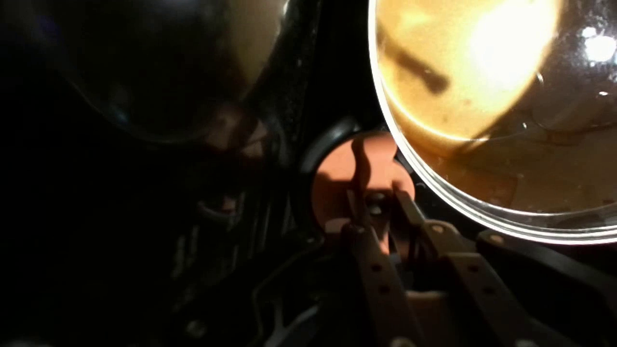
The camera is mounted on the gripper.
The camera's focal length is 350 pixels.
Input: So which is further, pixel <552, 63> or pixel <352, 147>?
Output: pixel <552, 63>
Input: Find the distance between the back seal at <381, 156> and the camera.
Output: 6.6 inches
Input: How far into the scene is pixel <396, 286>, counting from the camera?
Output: 3.6 inches
